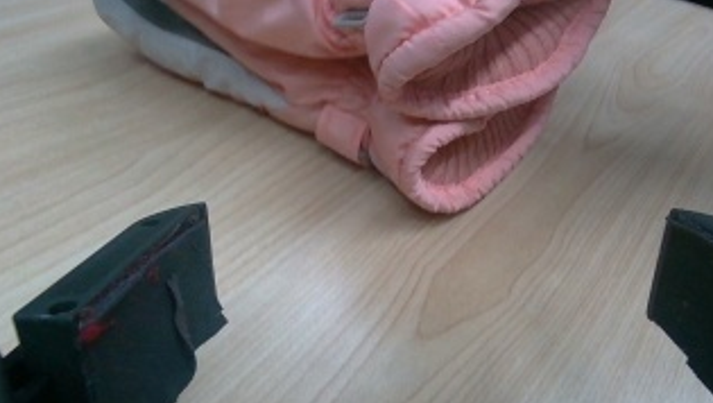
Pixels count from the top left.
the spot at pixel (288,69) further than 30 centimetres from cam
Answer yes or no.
No.

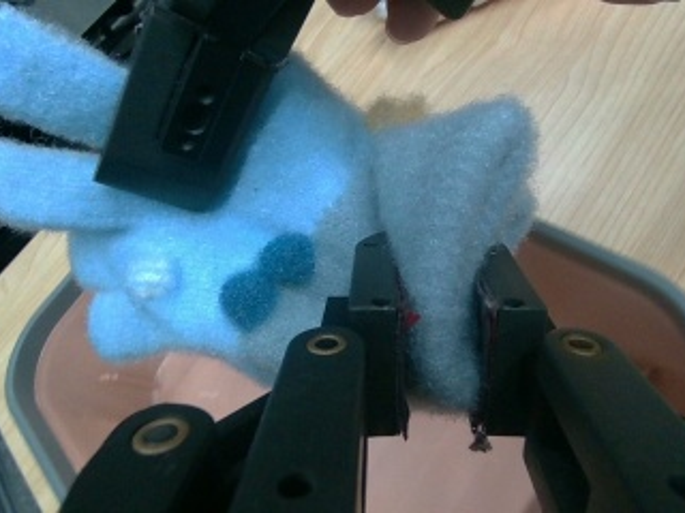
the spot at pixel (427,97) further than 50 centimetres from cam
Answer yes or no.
No.

